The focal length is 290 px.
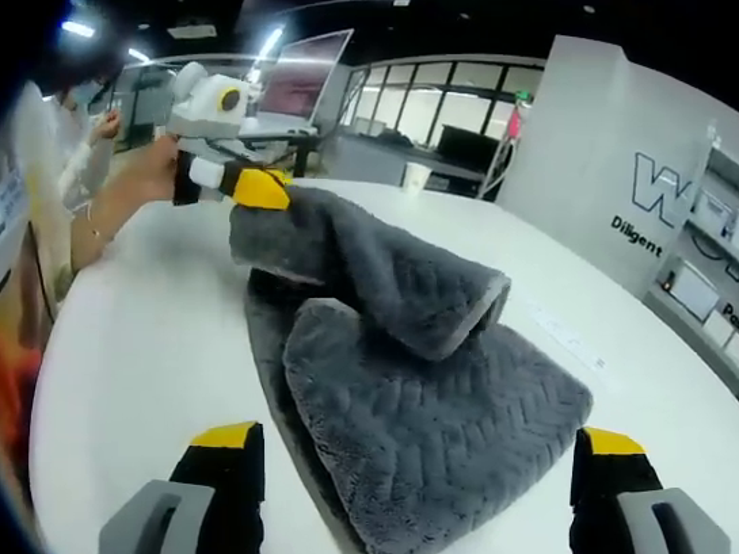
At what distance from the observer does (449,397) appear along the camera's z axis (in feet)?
0.60

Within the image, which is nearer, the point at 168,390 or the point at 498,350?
the point at 168,390

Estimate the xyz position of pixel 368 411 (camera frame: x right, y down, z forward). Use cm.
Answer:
(-0.2, 7.3, 14.6)

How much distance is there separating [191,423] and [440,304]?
0.592 feet

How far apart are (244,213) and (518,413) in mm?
274

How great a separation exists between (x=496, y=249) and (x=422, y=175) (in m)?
0.33

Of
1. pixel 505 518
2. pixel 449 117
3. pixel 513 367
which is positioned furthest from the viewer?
pixel 449 117

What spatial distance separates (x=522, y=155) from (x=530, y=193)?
393 mm

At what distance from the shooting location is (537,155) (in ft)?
7.20

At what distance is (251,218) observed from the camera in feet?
0.70

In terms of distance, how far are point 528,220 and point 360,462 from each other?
9.236ft

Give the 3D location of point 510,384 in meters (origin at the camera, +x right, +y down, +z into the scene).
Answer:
(0.121, 0.093, 0.216)

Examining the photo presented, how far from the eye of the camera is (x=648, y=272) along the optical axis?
1.48 meters

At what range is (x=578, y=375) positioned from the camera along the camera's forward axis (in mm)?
249

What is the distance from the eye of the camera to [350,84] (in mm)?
5536

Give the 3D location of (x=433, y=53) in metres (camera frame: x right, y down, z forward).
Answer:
(0.866, -3.674, 3.538)

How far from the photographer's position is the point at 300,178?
0.74 m

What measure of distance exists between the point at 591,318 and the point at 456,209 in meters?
0.49

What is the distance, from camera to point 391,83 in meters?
4.66

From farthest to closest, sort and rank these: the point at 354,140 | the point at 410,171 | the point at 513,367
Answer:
the point at 354,140 → the point at 410,171 → the point at 513,367

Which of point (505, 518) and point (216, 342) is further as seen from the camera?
point (216, 342)

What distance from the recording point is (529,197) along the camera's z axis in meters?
2.35

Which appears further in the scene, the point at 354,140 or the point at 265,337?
the point at 354,140
